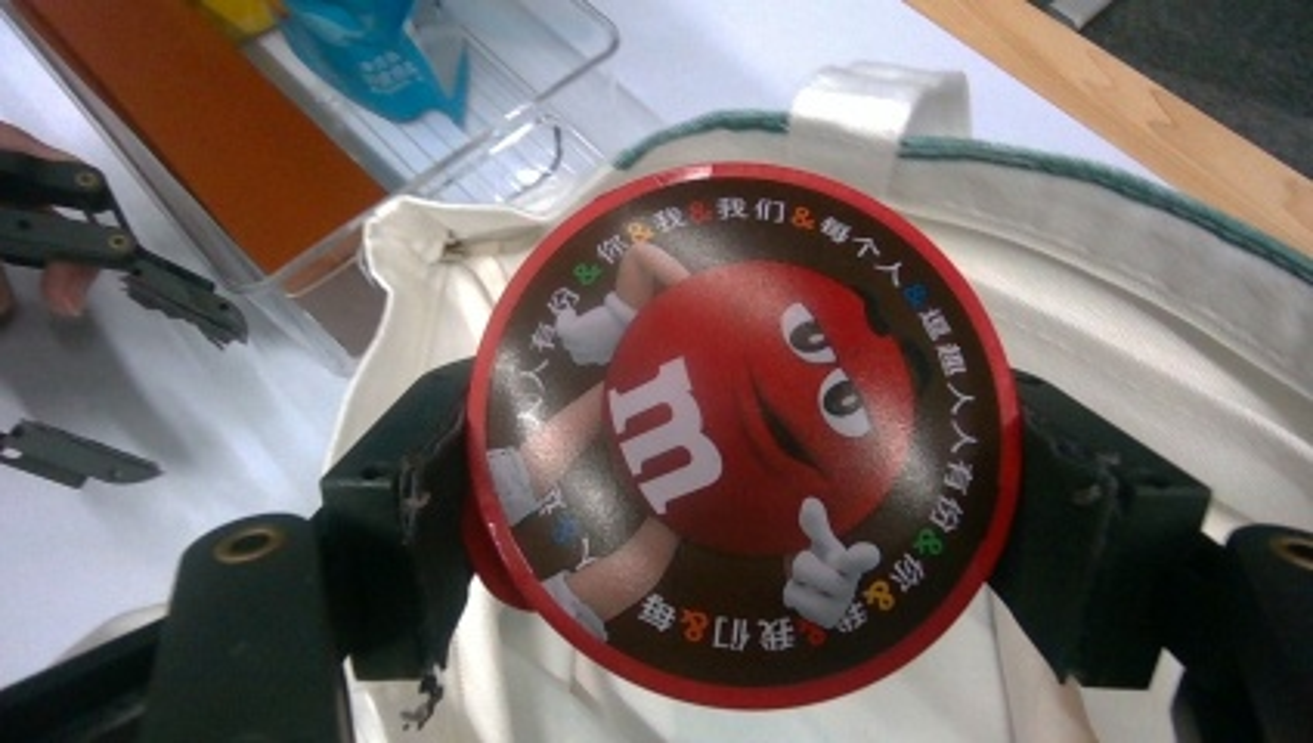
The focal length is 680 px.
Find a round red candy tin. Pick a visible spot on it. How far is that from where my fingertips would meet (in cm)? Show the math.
Where the fingertips would meet: pixel (708, 410), depth ~ 11.2 cm
Round red candy tin: pixel (744, 425), depth ~ 8.2 cm
Ahead = object depth - fingertip depth = 8.2 - 11.2 = -3.0 cm
Right of the fingertips ~ 0.2 cm
Down from the fingertips ~ 0.0 cm
Distance = sqrt(ahead**2 + right**2 + down**2) = sqrt((-3.0)**2 + 0.2**2 + 0.0**2) = 3.0 cm
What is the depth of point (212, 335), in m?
0.246
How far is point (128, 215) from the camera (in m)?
0.292
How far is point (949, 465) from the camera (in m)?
0.081
